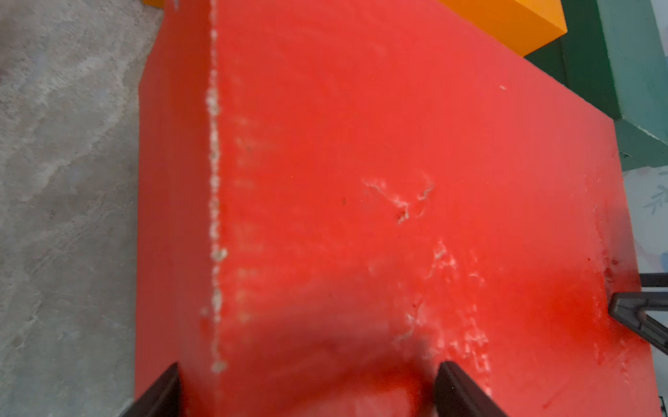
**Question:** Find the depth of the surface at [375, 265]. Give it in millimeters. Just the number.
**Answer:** 91

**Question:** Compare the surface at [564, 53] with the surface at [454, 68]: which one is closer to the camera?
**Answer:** surface at [454, 68]

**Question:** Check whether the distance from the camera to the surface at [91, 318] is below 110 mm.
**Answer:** No.

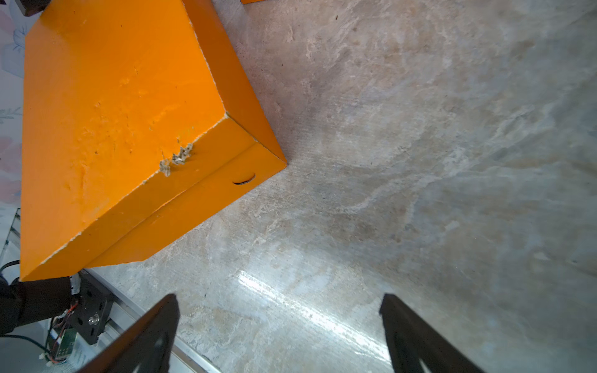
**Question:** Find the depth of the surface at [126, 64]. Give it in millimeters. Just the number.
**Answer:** 186

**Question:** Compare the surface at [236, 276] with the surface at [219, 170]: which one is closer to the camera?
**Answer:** surface at [219, 170]

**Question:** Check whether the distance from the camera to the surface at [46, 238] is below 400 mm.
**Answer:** Yes.

